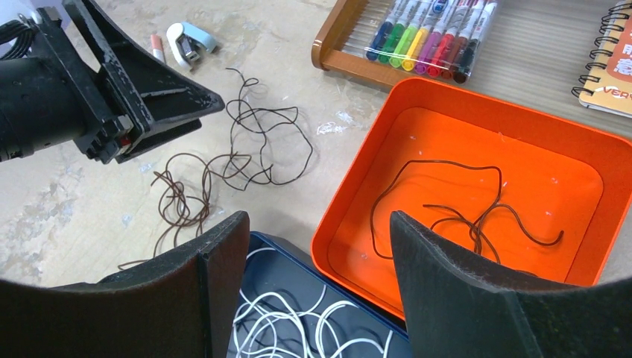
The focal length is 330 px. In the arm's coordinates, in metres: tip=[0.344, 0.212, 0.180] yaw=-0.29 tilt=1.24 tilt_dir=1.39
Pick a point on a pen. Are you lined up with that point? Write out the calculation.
Pen: at (426, 52)
Where the gripper would land if lowered straight down: (375, 256)
Offset right in the image ≈ 0.065 m
Offset up in the image ≈ 0.180 m
Image right, in the arm's axes = (cos(yaw), sin(yaw)) = (cos(-0.29), sin(-0.29)) = (0.958, -0.286)
Image up, in the arm's axes = (-sin(yaw), cos(yaw)) = (0.286, 0.958)
Move = offset right × image right + offset up × image up = 0.065 × (0.958, -0.286) + 0.180 × (0.286, 0.958) = (0.114, 0.154) m
Goal = tip + move = (0.344, 0.212) + (0.114, 0.154) = (0.458, 0.366) m
Distance to move = √(0.114² + 0.154²) = 0.192 m
Lined up (within 0.02 m)? 0.192 ≥ 0.02, so no
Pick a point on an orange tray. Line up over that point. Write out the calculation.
Orange tray: at (563, 160)
Where the gripper would land if lowered straight down: (375, 256)
Offset right in the image ≈ 0.167 m
Offset up in the image ≈ 0.075 m
Image right, in the arm's axes = (cos(yaw), sin(yaw)) = (cos(-0.29), sin(-0.29)) = (0.958, -0.286)
Image up, in the arm's axes = (-sin(yaw), cos(yaw)) = (0.286, 0.958)
Move = offset right × image right + offset up × image up = 0.167 × (0.958, -0.286) + 0.075 × (0.286, 0.958) = (0.181, 0.024) m
Goal = tip + move = (0.344, 0.212) + (0.181, 0.024) = (0.525, 0.236) m
Distance to move = √(0.181² + 0.024²) = 0.183 m
Lined up to begin with (within 0.02 m)? 0.183 ≥ 0.02, so no
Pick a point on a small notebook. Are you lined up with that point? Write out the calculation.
Small notebook: at (604, 93)
Where the gripper would land if lowered straight down: (375, 256)
Offset right in the image ≈ 0.194 m
Offset up in the image ≈ 0.116 m
Image right, in the arm's axes = (cos(yaw), sin(yaw)) = (cos(-0.29), sin(-0.29)) = (0.958, -0.286)
Image up, in the arm's axes = (-sin(yaw), cos(yaw)) = (0.286, 0.958)
Move = offset right × image right + offset up × image up = 0.194 × (0.958, -0.286) + 0.116 × (0.286, 0.958) = (0.219, 0.056) m
Goal = tip + move = (0.344, 0.212) + (0.219, 0.056) = (0.563, 0.268) m
Distance to move = √(0.219² + 0.056²) = 0.226 m
Lined up (within 0.02 m)? 0.226 ≥ 0.02, so no
